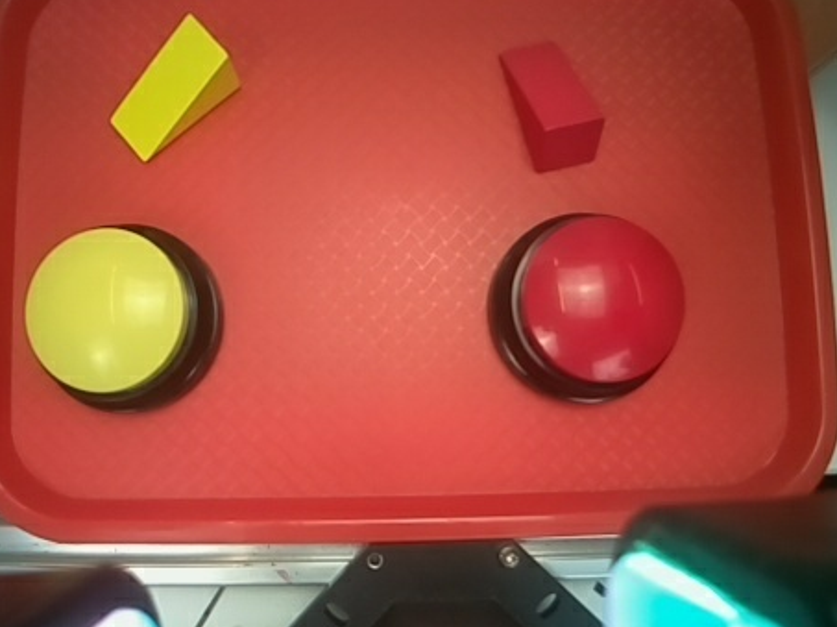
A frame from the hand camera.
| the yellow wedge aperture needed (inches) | 1.3 |
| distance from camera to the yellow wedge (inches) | 11.2 |
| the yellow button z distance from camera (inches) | 10.2 |
